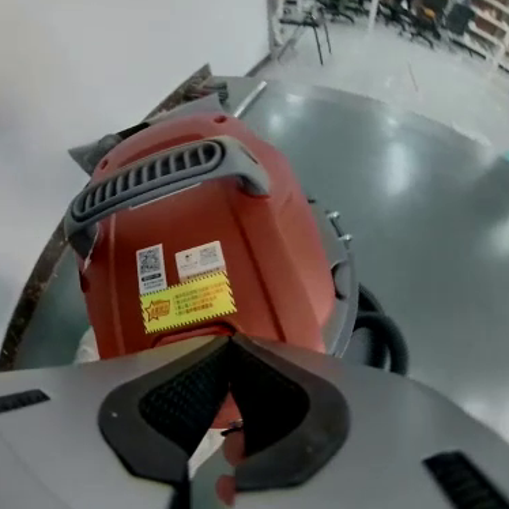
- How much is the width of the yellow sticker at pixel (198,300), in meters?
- It measures about 0.024 meters.
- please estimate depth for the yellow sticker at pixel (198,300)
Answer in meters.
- I'd estimate 0.121 meters.
